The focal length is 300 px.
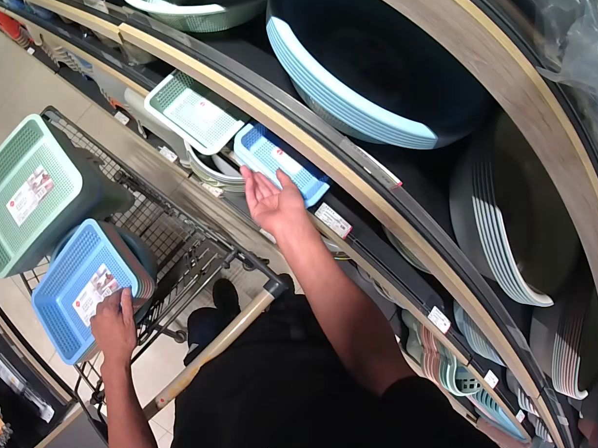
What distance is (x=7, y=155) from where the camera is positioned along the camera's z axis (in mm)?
403

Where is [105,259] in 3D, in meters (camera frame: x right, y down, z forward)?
(-0.396, 0.071, 0.525)

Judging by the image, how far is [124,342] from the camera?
405 millimetres

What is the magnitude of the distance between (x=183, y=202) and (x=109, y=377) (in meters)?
1.07

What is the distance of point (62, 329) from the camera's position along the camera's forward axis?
476 mm

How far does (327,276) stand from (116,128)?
4.681 ft

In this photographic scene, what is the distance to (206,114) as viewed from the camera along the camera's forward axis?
0.69m

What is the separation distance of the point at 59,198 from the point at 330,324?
563 millimetres

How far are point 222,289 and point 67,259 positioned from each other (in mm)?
866

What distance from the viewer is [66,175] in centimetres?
48.4

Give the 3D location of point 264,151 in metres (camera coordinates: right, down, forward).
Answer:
(-0.069, -0.153, 0.622)

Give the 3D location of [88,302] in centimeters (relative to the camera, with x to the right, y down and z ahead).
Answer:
(-44.9, 17.2, 51.4)

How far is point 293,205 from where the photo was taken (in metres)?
0.47

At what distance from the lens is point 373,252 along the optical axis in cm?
74.3

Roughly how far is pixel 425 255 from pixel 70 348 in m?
0.71

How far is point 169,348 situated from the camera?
1153 mm

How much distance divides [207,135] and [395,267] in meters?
0.57

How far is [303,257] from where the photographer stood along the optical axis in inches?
17.09
